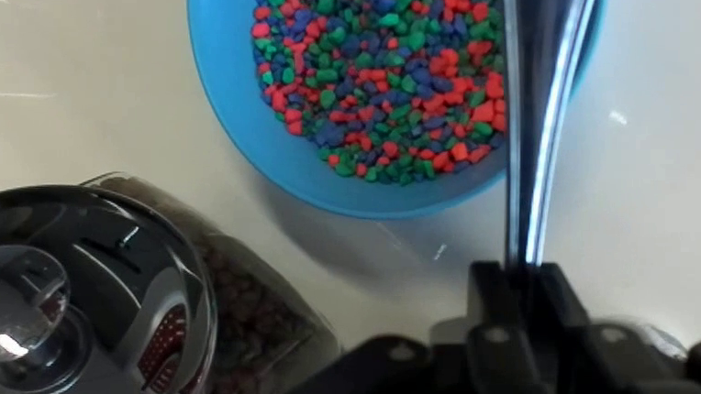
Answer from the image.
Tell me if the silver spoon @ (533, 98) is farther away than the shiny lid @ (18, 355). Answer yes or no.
no
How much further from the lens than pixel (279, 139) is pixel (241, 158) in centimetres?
7.0 centimeters
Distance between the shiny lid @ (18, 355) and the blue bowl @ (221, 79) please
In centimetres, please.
14.2 centimeters
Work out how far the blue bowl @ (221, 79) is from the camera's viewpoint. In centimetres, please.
30.7 centimeters
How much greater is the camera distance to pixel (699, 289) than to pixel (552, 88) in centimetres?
14.2 centimeters
